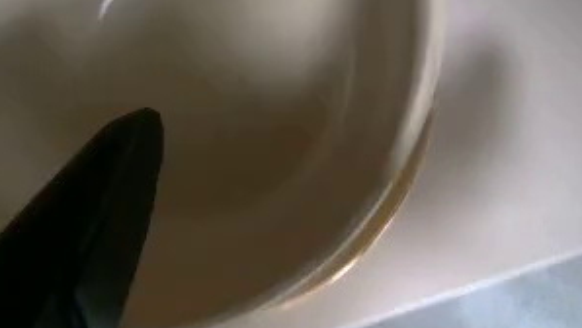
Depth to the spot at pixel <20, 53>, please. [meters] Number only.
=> 0.197
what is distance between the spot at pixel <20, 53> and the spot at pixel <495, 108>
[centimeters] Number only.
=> 14.6
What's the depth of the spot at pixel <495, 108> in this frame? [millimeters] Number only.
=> 201
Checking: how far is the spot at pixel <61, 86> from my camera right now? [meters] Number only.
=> 0.202
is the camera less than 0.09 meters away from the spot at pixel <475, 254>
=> No
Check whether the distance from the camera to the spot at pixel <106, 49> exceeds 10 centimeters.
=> Yes
